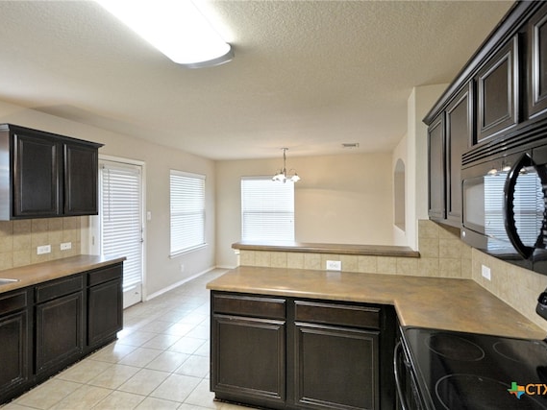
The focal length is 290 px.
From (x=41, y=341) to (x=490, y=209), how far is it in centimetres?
343

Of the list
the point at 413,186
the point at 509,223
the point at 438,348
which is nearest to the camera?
the point at 509,223

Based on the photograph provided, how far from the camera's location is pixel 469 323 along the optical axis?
1.55 metres

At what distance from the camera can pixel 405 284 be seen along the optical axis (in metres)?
2.23

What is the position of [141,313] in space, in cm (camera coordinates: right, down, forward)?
(-188, 155, 420)

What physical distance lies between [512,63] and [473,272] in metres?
1.80

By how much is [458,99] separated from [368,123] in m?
2.04

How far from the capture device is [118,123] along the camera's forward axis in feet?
11.9

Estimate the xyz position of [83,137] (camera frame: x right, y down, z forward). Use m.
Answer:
(-2.36, -0.83, 3.66)

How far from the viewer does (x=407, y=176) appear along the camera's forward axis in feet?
9.55

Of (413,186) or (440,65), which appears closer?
(440,65)

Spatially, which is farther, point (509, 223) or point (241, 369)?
point (241, 369)

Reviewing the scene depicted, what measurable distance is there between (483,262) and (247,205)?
16.8 ft

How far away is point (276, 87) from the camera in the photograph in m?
2.51

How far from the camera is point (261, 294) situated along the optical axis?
215 cm

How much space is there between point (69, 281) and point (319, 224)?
452cm

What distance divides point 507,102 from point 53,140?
11.8 feet

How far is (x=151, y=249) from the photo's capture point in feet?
15.9

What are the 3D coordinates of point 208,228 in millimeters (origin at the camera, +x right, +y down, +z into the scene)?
(-1497, 532, 6701)

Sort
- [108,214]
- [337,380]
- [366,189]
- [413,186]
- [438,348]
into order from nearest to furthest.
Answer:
[438,348]
[337,380]
[413,186]
[108,214]
[366,189]

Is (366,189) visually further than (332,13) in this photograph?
Yes

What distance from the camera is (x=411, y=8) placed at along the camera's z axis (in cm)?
144

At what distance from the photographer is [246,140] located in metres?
4.65
